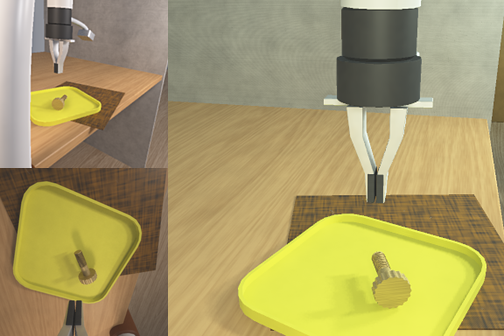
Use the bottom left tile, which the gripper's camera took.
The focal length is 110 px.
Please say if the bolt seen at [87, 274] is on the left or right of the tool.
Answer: Right
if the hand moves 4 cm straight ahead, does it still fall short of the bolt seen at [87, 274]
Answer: Yes
